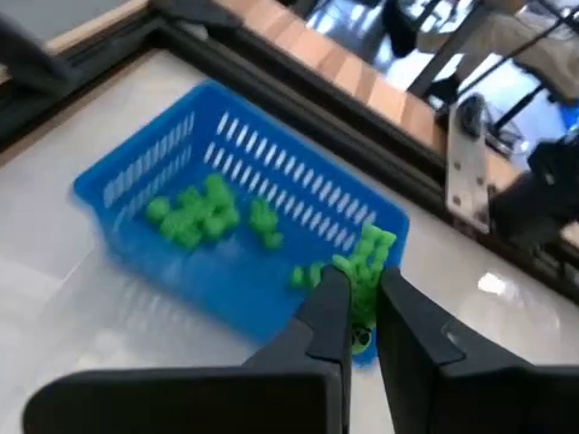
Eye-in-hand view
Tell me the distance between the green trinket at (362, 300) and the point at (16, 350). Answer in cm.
17.4 cm
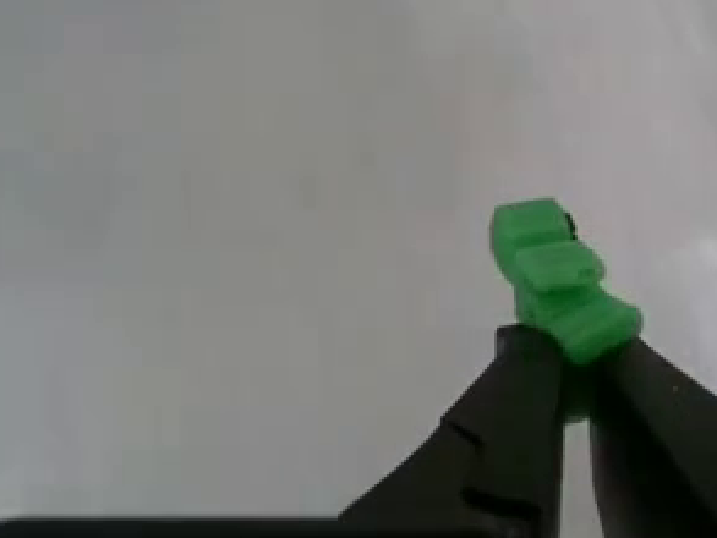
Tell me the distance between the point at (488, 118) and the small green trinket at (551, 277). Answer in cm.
14.3 cm
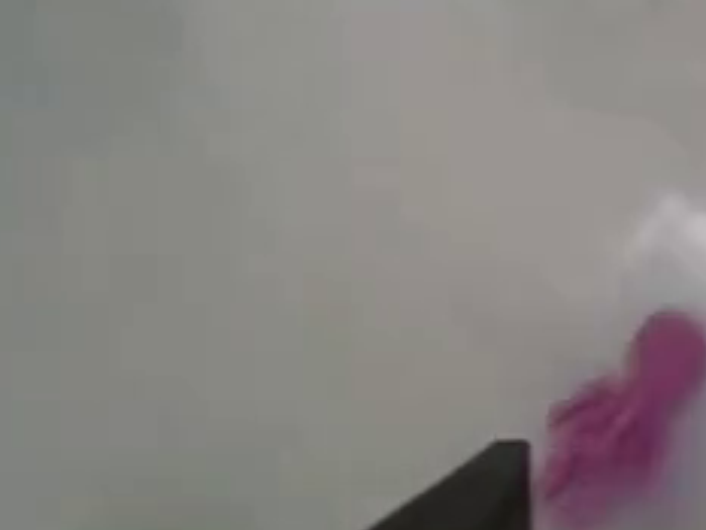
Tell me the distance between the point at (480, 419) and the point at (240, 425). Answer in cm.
3.9 cm
